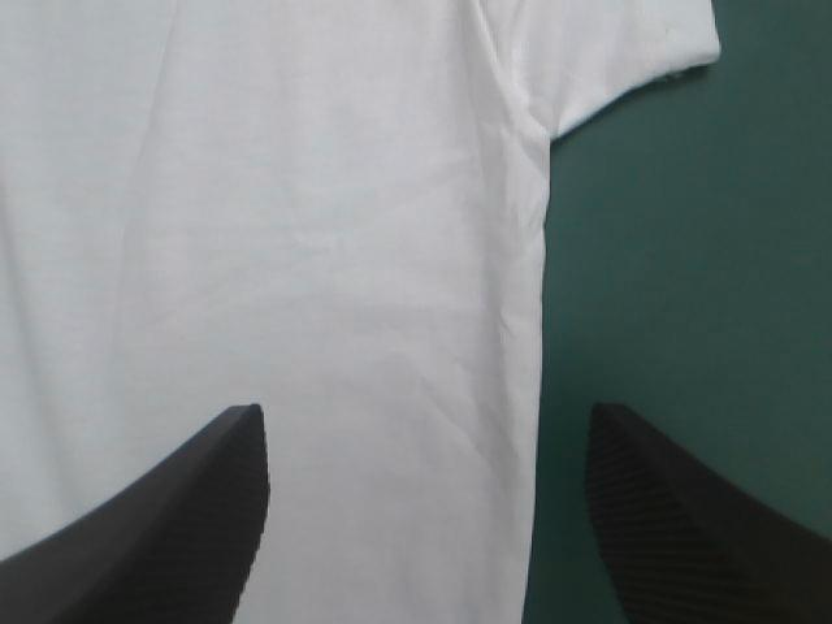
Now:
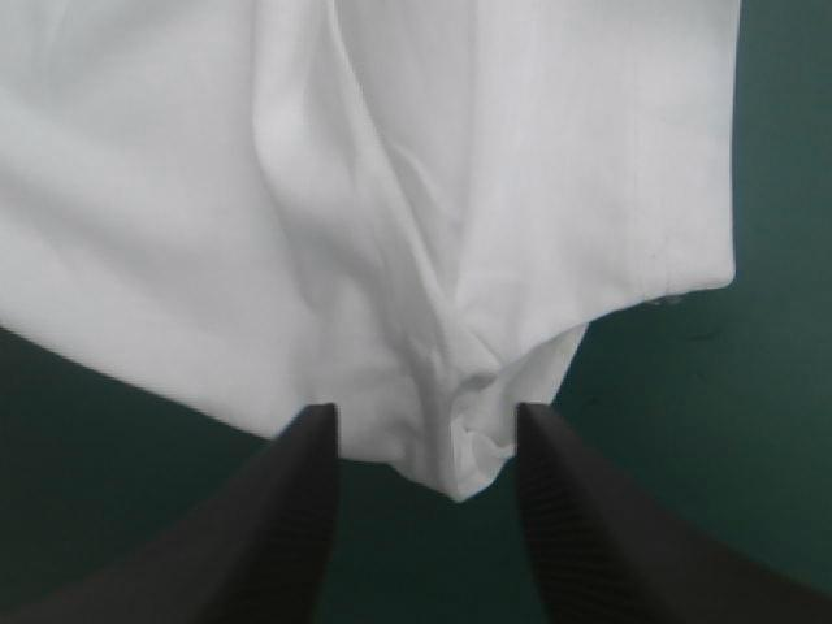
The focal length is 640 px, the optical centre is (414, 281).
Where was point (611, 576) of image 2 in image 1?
on the gripper
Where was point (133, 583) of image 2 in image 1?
on the gripper
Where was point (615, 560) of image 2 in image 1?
on the gripper
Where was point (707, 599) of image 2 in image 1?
on the gripper
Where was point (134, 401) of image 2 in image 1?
out of view
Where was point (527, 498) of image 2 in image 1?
on the gripper
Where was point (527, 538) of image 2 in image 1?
on the gripper
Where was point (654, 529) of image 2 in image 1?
on the gripper
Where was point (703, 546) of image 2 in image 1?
on the gripper
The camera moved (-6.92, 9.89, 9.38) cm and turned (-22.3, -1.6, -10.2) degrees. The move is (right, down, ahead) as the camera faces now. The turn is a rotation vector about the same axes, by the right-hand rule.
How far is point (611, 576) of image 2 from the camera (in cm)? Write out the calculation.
Same point in image 1: it moves with the camera, so can't triangulate
Estimated depth ~ 6.9 cm
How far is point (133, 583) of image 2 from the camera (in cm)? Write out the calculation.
Same point in image 1: it moves with the camera, so can't triangulate
Estimated depth ~ 6.7 cm
